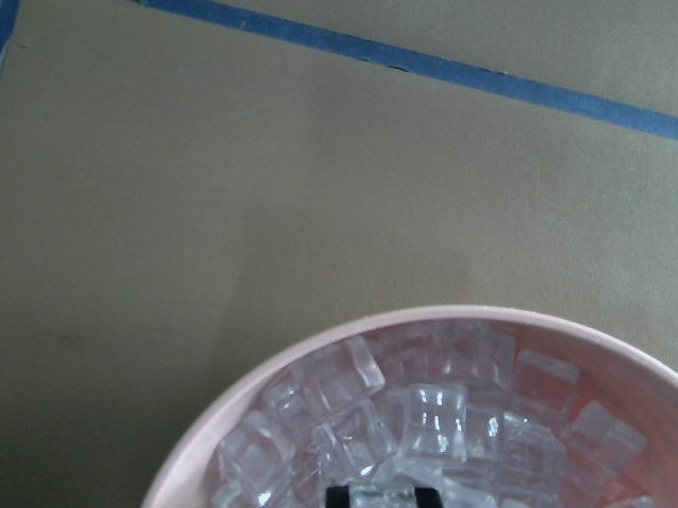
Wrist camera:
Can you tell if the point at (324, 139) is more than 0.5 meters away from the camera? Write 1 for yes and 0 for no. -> 0
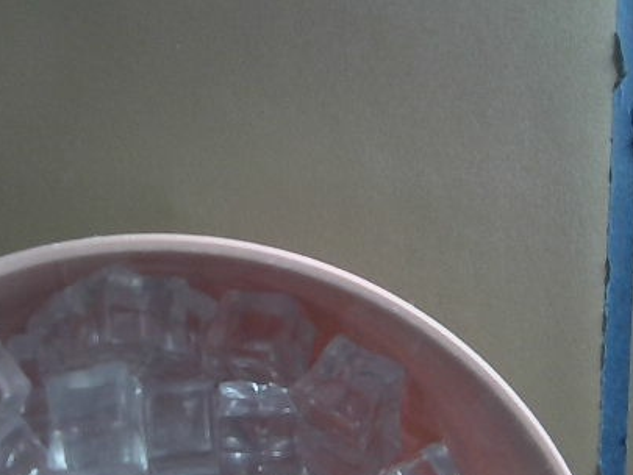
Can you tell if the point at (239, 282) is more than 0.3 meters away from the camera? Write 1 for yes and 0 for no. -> 0
